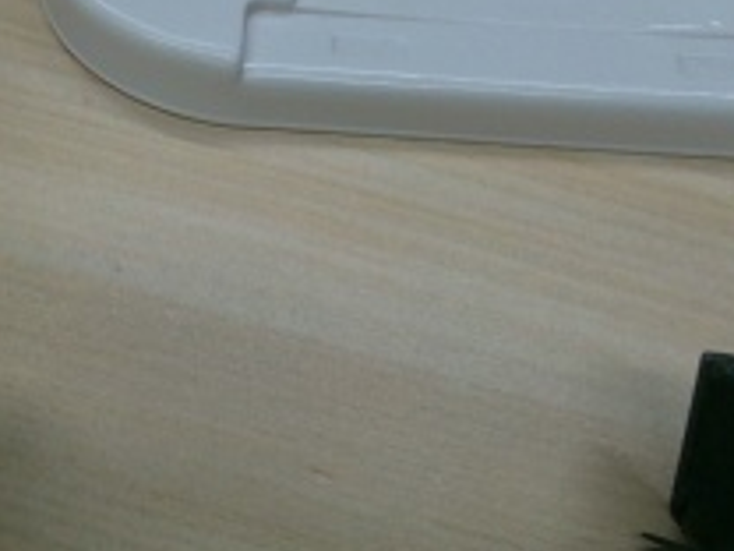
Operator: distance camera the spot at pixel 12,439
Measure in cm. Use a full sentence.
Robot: Seen from the camera, the spot at pixel 12,439 lies at a depth of 9.3 centimetres.
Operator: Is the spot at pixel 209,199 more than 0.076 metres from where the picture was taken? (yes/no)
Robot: Yes.
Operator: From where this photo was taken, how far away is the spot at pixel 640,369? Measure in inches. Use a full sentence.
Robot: The estimated depth of the spot at pixel 640,369 from the camera is 4.4 inches.
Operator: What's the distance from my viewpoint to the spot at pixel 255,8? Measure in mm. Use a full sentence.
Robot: Relative to the camera, the spot at pixel 255,8 sits at a depth of 123 millimetres.
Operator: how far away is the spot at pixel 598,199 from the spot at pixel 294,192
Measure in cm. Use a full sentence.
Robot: From the spot at pixel 294,192 to the spot at pixel 598,199 it is 4.7 centimetres.
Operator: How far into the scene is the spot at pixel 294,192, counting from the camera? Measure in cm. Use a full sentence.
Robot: The spot at pixel 294,192 has a depth from the camera of 11.9 centimetres.
